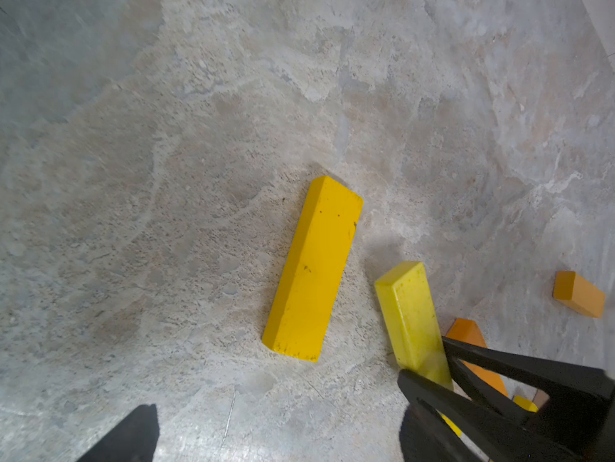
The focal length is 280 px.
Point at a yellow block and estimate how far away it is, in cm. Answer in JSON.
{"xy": [299, 316], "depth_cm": 13.9}
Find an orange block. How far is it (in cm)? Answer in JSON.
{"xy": [466, 331], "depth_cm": 20.6}
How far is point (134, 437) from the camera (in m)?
0.081
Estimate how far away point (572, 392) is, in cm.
13.5
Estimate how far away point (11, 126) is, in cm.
9.9
